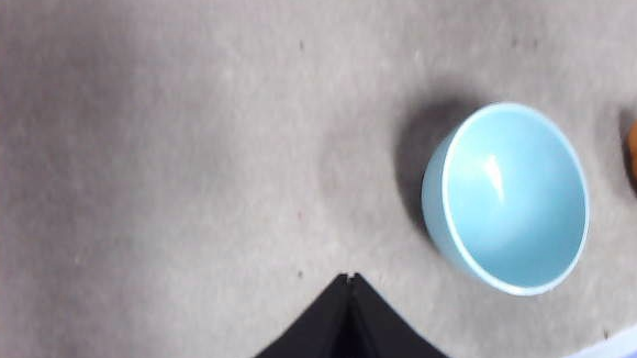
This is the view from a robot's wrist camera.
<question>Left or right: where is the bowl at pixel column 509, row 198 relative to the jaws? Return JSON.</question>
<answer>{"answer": "right"}</answer>
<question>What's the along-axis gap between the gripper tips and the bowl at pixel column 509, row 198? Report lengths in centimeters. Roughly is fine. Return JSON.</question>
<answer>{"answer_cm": 24}</answer>
